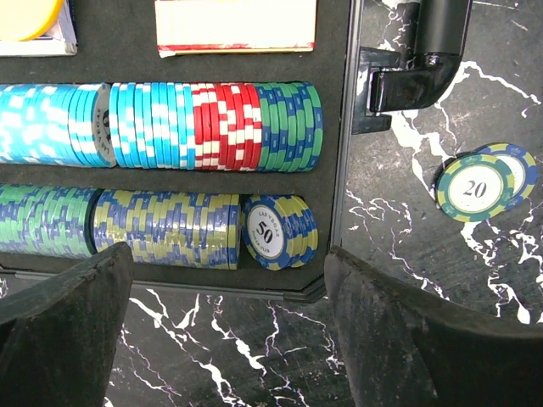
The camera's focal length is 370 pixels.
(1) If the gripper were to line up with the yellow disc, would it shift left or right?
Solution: Left
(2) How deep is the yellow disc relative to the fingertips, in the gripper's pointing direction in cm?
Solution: 6.8 cm
